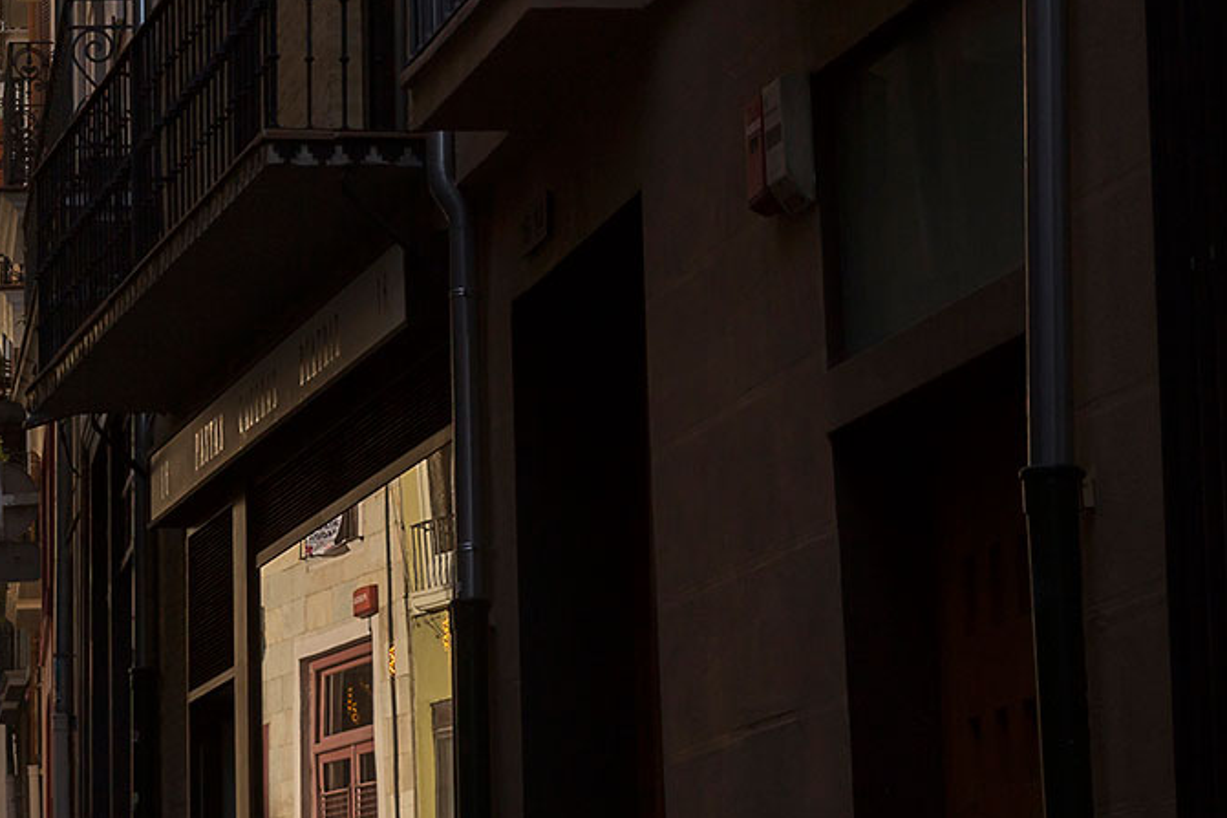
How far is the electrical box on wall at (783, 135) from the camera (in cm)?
1077.3
